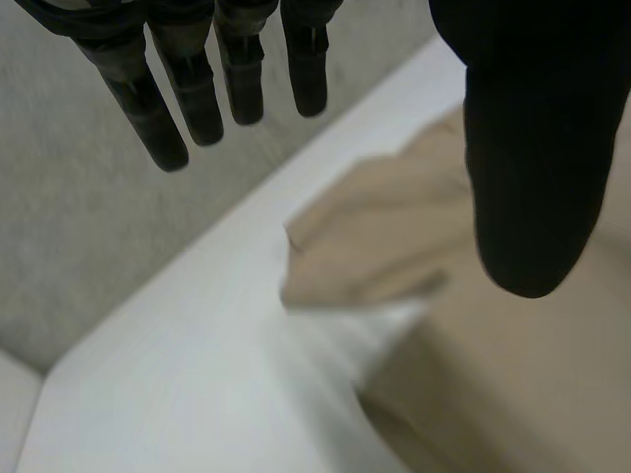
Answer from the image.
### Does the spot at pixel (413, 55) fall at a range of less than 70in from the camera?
yes

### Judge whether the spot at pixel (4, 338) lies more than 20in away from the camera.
yes

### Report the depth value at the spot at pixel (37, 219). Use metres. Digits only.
0.63

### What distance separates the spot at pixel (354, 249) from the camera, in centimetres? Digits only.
41

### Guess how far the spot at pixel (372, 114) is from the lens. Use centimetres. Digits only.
71

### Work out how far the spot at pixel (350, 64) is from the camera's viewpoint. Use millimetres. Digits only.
790

